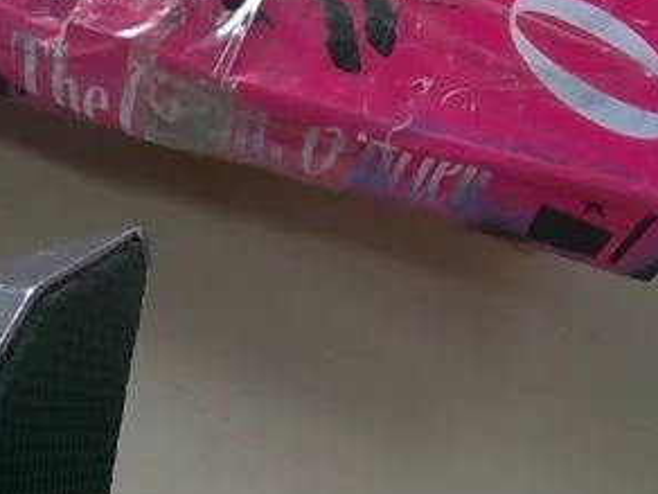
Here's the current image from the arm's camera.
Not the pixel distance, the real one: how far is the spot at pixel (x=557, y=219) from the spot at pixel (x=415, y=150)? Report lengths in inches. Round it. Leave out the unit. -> 1
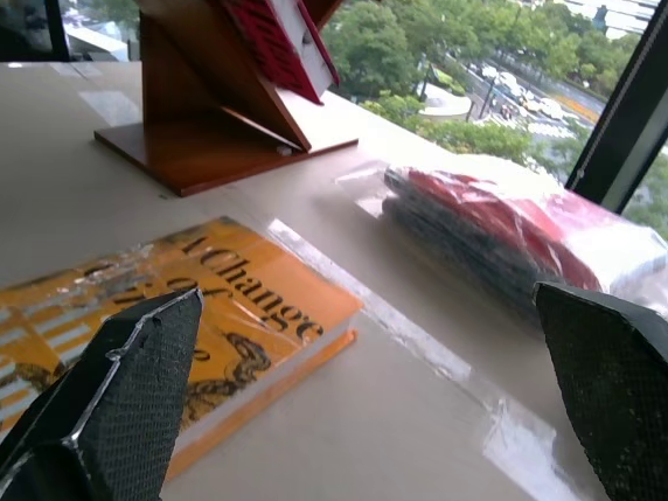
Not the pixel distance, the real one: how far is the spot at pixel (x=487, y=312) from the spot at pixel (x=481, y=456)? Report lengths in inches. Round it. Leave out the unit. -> 6
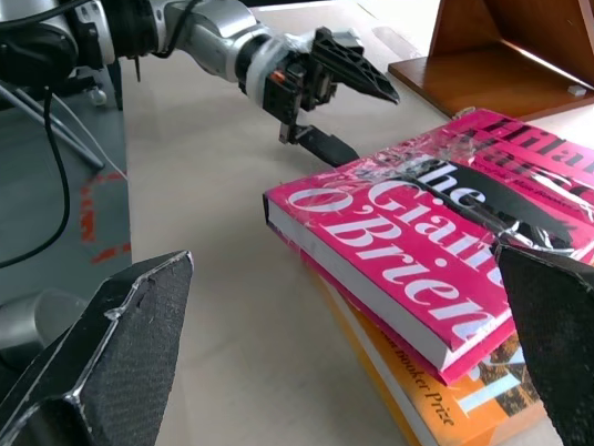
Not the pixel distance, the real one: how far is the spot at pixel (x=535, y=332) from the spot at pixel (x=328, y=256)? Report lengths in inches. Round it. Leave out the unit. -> 7
